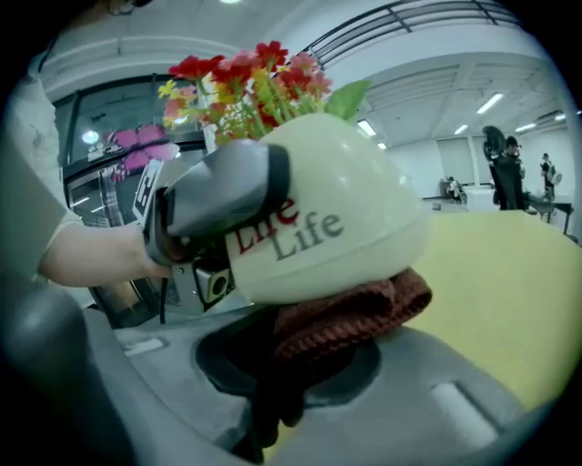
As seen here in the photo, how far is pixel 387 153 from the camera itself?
4.691 m

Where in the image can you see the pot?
(336, 218)

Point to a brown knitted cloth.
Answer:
(356,313)
